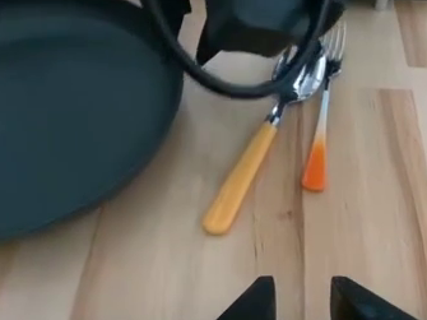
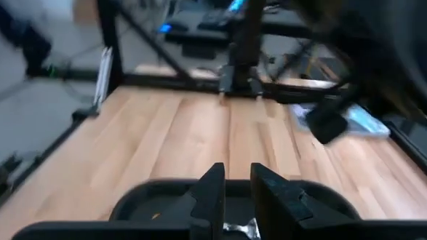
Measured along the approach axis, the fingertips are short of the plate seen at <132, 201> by 0.188 m.
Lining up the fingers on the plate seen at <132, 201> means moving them 0.135 m left and 0.159 m down.
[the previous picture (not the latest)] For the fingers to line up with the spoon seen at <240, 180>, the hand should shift 0.031 m left.
